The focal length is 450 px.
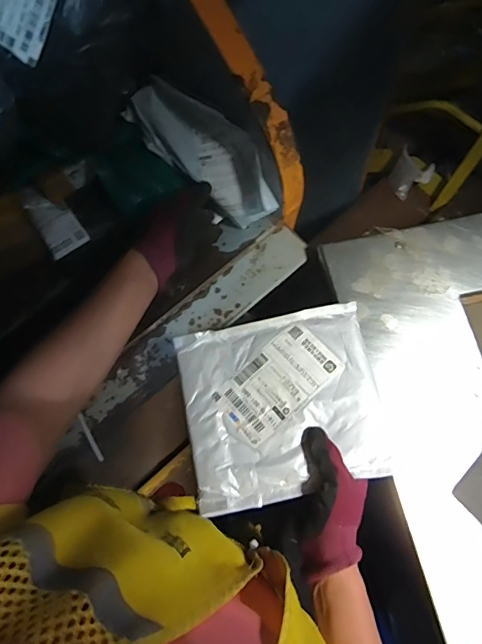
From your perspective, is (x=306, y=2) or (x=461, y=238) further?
(x=306, y=2)

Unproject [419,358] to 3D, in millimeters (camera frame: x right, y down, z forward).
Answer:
(216, 45, 546)

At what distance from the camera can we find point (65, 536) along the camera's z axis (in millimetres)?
299

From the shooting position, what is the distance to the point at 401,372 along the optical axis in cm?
54.5

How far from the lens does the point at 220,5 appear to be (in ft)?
1.550

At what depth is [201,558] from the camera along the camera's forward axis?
0.349 metres

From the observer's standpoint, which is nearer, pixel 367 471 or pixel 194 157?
pixel 367 471

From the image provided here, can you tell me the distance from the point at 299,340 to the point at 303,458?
12.4 centimetres

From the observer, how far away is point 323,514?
409 mm

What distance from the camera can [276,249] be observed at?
617mm

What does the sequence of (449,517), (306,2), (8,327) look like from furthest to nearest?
1. (306,2)
2. (8,327)
3. (449,517)

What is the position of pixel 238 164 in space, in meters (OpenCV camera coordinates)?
(-0.004, -0.211, 0.603)

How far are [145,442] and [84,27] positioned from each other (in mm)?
1009

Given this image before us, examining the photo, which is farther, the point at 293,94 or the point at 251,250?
the point at 293,94

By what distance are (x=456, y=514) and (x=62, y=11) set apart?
67.7cm

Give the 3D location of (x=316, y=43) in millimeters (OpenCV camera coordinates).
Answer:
(204, -748, 1213)

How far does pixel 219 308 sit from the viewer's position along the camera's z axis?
593 millimetres

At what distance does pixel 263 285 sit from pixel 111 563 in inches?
15.33

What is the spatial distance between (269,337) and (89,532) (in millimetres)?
265

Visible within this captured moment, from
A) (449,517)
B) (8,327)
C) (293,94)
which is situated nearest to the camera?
(449,517)

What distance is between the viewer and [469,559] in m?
0.488

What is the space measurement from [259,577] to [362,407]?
0.185 m

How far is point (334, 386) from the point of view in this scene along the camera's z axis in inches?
18.46
